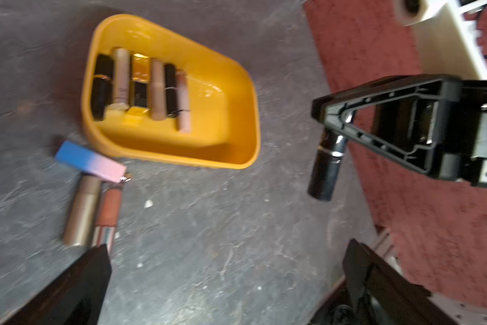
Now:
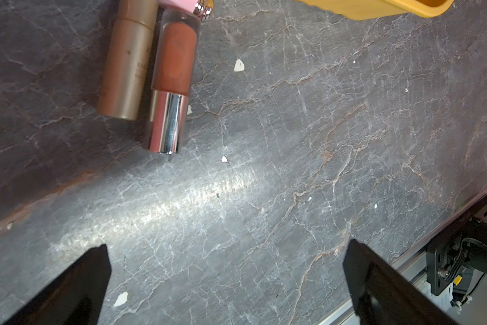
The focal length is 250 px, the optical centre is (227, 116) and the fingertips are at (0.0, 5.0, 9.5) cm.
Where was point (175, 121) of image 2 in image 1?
[108, 243]
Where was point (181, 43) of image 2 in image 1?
[113, 199]
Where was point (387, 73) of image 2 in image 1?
[250, 192]
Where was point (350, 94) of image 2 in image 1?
[225, 209]
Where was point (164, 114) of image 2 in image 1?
[102, 240]
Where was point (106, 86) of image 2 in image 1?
[69, 228]
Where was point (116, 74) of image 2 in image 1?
[75, 221]
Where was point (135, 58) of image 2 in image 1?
[86, 211]
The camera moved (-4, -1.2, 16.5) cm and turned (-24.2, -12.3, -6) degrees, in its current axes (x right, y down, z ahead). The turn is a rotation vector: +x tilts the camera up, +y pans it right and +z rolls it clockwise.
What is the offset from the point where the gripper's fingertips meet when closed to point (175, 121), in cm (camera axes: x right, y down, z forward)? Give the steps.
Same point in image 1: (108, 243)
Lens distortion: small
Corrected for the turn = (108, 243) rotated by (24.2, 12.3, 6) degrees = (172, 115)
Disparity in y = 115 − 121 = -6 px, too small to triangulate
Depth ≈ 14.1 cm
Right of the camera = (x − centre x) × depth ÷ focal length = (175 − 227) × 14.1 ÷ 250 = -2.9 cm
Down from the camera = (y − centre y) × depth ÷ focal length = (121 − 116) × 14.1 ÷ 250 = 0.3 cm
Offset = (right, down, depth) − fingertips = (-2.9, 0.3, 14.1) − (0.0, 5.0, 9.5) = (-2.9, -4.7, 4.6) cm
Between the fingers? no
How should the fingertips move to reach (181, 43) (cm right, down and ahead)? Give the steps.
Same point in image 1: (113, 199)
Lens distortion: small, but non-square pixels can throw off triangulation
Depth ≈ 14.2 cm
Right of the camera ≈ -2.6 cm
Down from the camera ≈ -3.9 cm
Offset = (right, down, depth) − fingertips = (-2.6, -3.9, 14.2) − (0.0, 5.0, 9.5) = (-2.6, -8.9, 4.7) cm
Between the fingers? no
